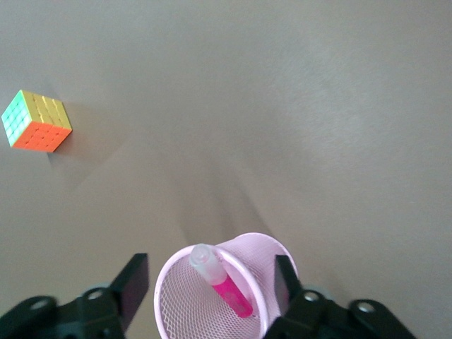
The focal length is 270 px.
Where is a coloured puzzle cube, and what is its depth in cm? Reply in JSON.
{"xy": [35, 120], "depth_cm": 37.2}
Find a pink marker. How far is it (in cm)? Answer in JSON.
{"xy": [205, 261], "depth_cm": 17.3}
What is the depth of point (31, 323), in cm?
9.4
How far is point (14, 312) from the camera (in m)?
0.098
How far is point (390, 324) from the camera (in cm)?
9.3
